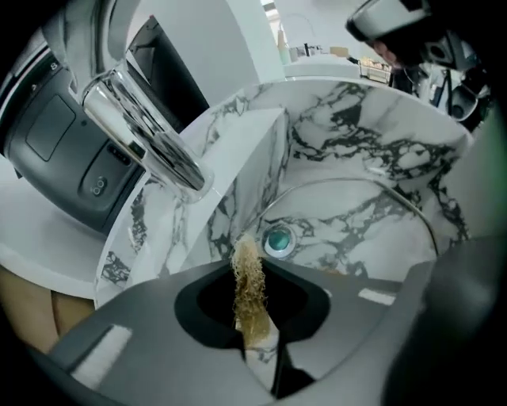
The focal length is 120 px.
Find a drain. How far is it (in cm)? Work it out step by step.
Position in the image: (279, 239)
Endpoints: (262, 239), (294, 243)
Span in the image = sqrt((294 - 262)^2 + (243 - 239)^2) = 32 px
Physical span ≈ 5.7 cm
Depth = focal length * physical span / span in the image = 120 * 5.7 / 32 = 21.4 cm
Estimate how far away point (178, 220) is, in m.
0.12
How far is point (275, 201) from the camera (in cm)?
23.7
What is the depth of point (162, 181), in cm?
9.4
